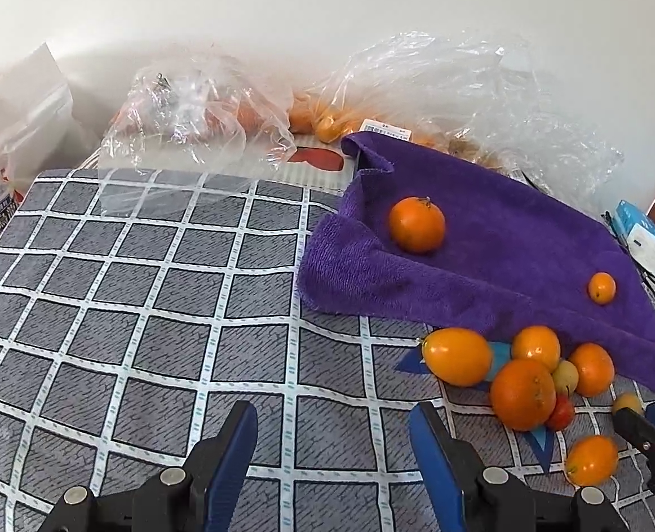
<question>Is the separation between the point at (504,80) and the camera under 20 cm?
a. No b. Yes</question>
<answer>a. No</answer>
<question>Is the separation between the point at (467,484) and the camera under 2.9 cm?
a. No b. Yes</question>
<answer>a. No</answer>
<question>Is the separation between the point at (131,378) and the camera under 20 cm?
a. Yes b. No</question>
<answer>a. Yes</answer>
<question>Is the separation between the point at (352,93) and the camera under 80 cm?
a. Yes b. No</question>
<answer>a. Yes</answer>
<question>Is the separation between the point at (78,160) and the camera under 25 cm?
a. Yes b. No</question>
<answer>b. No</answer>
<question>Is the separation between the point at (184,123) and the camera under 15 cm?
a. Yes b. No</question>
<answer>b. No</answer>
